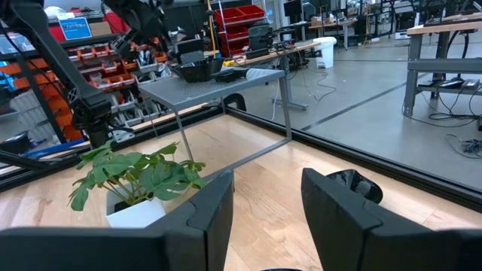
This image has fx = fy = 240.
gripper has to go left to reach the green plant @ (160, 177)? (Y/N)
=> Y
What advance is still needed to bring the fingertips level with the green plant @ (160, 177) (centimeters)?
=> 16.7 centimeters
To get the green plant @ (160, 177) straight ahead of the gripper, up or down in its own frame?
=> down
